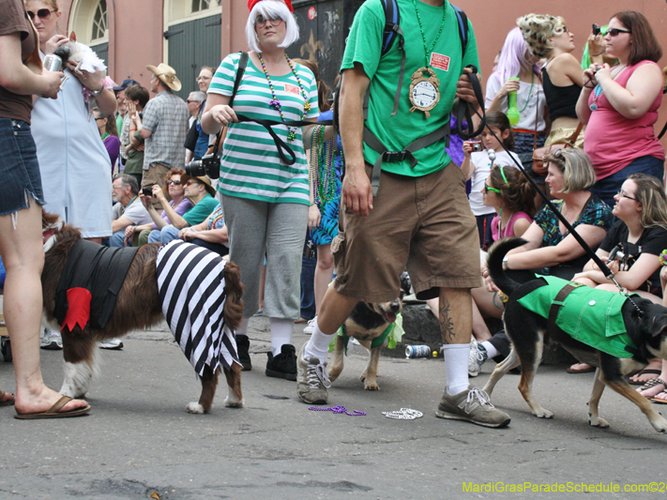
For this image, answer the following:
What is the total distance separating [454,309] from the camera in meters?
7.20

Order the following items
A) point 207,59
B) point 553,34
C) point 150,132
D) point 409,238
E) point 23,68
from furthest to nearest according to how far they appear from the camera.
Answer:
1. point 207,59
2. point 150,132
3. point 553,34
4. point 409,238
5. point 23,68

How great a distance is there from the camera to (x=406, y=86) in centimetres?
721

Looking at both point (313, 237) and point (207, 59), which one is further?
point (207, 59)

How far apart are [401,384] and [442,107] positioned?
286 cm

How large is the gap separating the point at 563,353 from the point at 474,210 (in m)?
2.54

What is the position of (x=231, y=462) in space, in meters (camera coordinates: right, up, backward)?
(-0.38, -0.79, -5.47)

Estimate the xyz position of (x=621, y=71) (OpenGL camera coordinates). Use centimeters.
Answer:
(220, 136, -1125)

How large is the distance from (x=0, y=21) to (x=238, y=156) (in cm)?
336

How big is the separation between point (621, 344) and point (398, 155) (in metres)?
1.45

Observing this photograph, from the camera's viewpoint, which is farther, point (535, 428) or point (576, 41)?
point (576, 41)

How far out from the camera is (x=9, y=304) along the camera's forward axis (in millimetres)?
6353

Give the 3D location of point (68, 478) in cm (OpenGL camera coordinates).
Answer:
(-88, -76, -489)

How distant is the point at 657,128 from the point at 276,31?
17.8ft

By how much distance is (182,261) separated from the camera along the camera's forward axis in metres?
7.03

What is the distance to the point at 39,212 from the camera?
6.62 metres

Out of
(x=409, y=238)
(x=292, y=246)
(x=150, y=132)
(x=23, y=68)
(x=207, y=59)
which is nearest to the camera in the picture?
(x=23, y=68)

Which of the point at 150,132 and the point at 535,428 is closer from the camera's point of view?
the point at 535,428

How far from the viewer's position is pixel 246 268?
9.50m

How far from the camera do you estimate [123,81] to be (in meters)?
29.0

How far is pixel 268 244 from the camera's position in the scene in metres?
9.61

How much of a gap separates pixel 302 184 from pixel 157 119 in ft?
32.6

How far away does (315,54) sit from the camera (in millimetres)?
22202
